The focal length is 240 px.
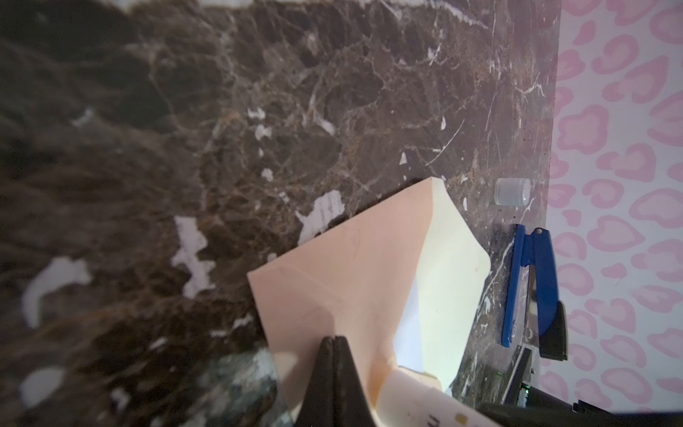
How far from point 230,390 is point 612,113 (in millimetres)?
736

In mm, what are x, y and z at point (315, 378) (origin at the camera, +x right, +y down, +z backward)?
(-5, 46, -71)

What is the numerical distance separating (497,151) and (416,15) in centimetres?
17.0

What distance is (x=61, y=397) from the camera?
1.92 inches

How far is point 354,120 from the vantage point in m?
0.100

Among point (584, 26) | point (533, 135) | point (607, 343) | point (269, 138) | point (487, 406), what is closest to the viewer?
point (269, 138)

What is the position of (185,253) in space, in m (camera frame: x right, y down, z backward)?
(-0.038, 0.010, -0.062)

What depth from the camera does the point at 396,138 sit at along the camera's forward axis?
0.121m

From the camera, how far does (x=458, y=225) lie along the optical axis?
0.180 metres

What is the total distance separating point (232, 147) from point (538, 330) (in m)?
0.389

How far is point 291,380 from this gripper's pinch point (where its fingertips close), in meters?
0.017

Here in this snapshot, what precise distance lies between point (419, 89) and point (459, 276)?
0.136 metres

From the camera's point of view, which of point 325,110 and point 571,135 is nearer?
point 325,110

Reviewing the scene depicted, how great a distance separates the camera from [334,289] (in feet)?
0.316

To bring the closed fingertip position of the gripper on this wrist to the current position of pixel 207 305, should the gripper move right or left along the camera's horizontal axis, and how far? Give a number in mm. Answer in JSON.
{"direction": "left", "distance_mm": 34}

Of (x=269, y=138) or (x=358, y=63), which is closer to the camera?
(x=269, y=138)

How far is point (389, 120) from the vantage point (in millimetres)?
116

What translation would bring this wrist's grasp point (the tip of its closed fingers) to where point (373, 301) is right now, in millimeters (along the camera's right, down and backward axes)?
(20, -11, -21)

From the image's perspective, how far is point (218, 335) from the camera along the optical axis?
0.069 m

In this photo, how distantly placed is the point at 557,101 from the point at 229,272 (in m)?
0.722

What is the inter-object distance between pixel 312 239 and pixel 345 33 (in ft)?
0.248

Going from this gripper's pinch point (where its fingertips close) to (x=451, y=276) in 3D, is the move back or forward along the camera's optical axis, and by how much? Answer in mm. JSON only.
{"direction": "forward", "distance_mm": 85}

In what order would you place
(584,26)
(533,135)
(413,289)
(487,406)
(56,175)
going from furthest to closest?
(584,26), (533,135), (413,289), (487,406), (56,175)

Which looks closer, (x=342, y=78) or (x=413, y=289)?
(x=342, y=78)

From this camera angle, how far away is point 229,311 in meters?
0.071

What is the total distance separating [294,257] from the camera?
0.083m

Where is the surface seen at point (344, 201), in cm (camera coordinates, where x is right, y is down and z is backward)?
(0.5, -0.5, -10.0)
